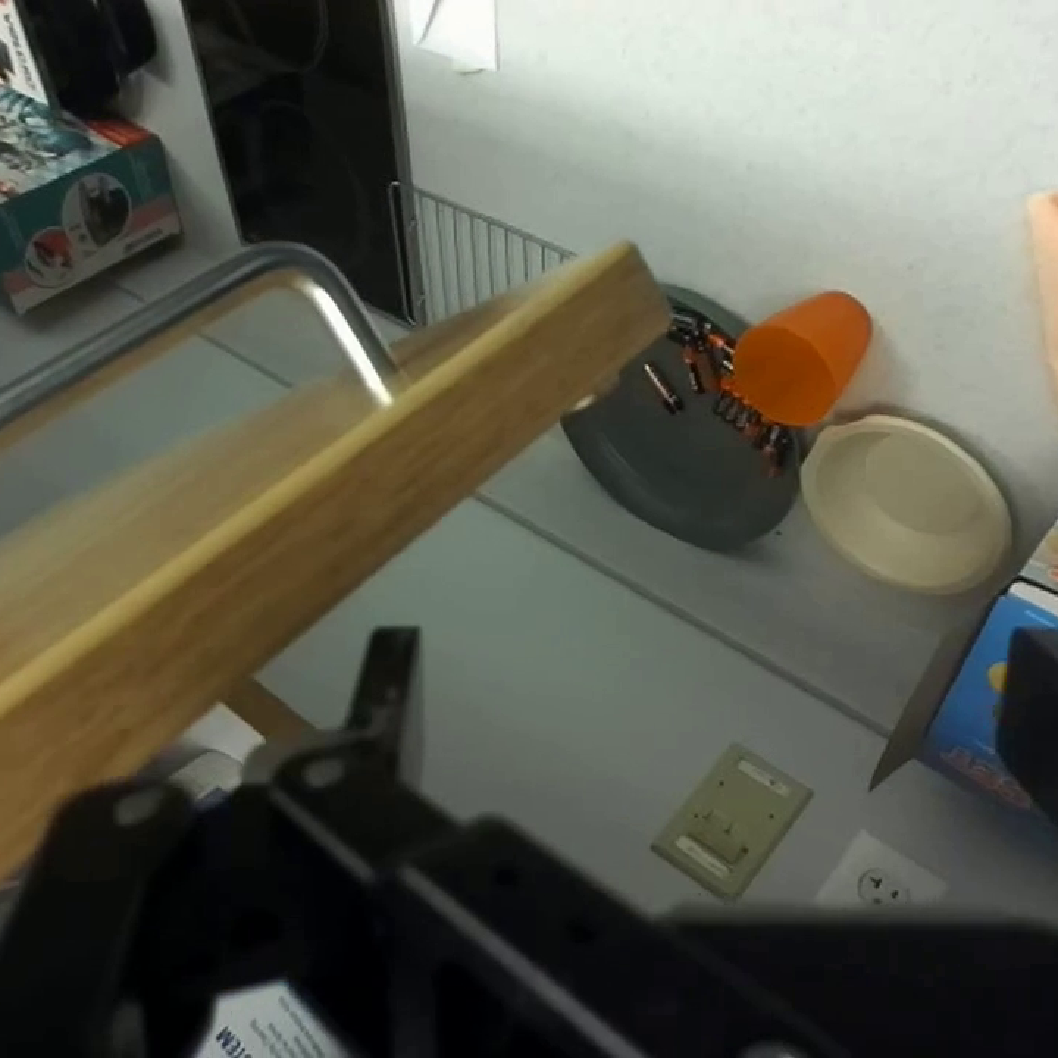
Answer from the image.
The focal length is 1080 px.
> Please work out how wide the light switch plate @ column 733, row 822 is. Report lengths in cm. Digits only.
7.3
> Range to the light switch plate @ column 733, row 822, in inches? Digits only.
32.1
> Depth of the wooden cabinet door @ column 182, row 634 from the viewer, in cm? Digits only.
15.1
